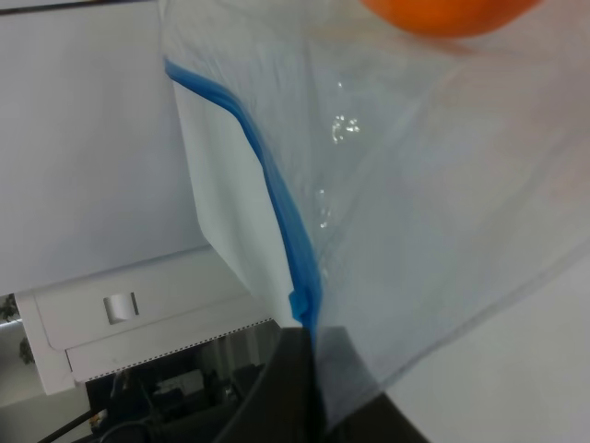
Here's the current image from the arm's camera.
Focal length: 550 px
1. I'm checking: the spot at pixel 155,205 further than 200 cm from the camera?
No.
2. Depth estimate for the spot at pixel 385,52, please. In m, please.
About 0.298 m.
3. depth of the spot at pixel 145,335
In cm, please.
About 107.0 cm.
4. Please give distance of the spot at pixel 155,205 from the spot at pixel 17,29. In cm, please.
About 28.6 cm.
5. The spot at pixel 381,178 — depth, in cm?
About 31.5 cm.
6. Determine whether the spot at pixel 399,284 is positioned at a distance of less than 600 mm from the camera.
Yes.
